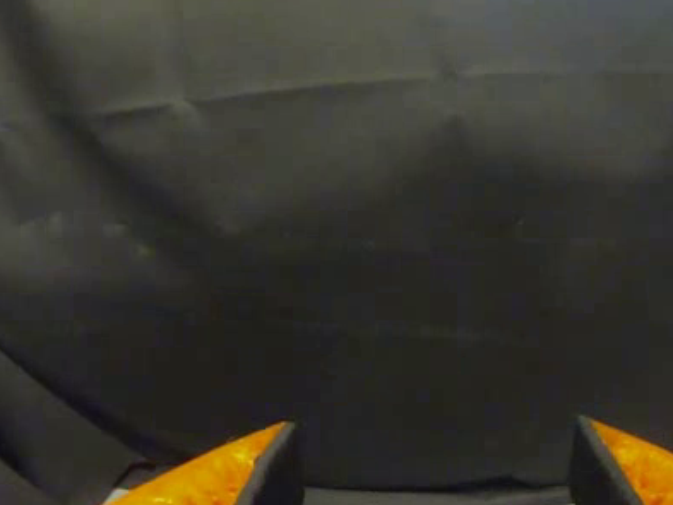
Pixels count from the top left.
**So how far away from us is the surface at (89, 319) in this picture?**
Approx. 839 millimeters.

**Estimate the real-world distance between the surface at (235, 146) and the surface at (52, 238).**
Approx. 355 millimeters.

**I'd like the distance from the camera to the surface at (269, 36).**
Approx. 578 millimeters.

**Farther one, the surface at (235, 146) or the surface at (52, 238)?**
The surface at (52, 238).

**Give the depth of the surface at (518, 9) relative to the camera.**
Approx. 504 millimeters.

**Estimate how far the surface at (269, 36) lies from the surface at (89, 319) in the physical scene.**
Approx. 571 millimeters.

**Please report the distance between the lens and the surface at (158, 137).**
Approx. 662 millimeters.

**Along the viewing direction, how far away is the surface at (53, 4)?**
Approx. 582 millimeters.

